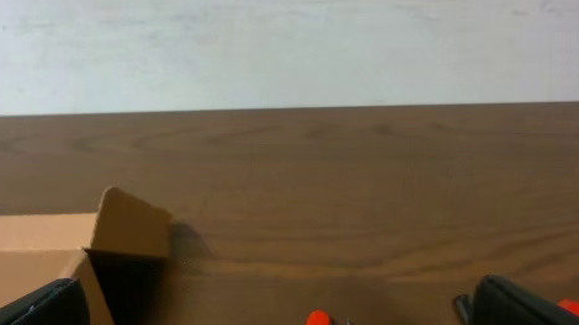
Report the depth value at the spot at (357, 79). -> 55.5 centimetres.
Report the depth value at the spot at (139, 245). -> 29.2 centimetres.
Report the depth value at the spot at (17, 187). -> 45.3 centimetres.
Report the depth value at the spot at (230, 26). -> 52.9 centimetres.
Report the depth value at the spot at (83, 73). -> 58.2 centimetres.
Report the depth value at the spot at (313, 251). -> 35.2 centimetres.
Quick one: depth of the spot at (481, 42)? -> 56.3 centimetres.
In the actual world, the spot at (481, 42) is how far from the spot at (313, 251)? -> 40.7 centimetres.
